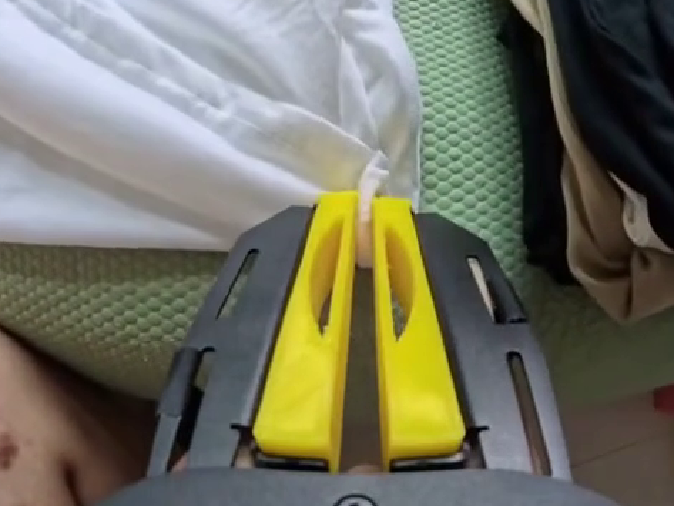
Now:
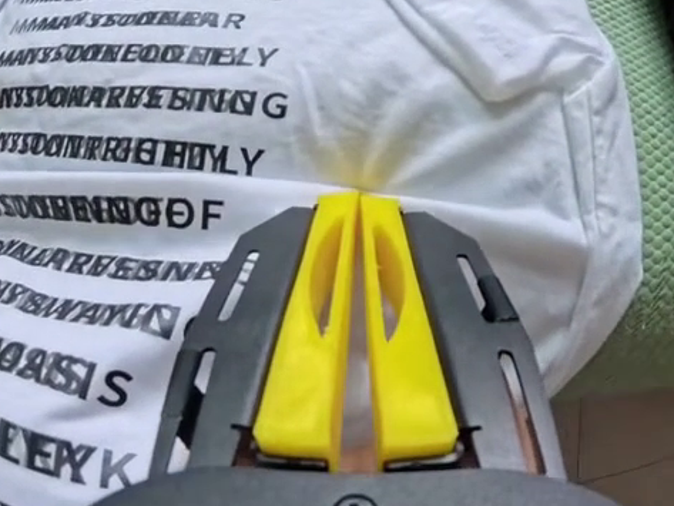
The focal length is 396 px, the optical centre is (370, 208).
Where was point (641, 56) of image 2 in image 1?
[464, 67]
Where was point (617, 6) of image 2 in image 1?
[448, 14]
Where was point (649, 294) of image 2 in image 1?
hidden
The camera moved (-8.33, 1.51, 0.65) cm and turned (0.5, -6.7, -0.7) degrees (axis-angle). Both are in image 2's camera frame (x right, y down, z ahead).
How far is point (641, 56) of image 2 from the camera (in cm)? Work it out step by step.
Same point in image 1: (464, 67)
Lens distortion: too large to triangulate
Depth ≈ 18.8 cm
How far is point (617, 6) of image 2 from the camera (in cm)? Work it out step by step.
Same point in image 1: (448, 14)
Lens distortion: too large to triangulate
Depth ≈ 19.9 cm
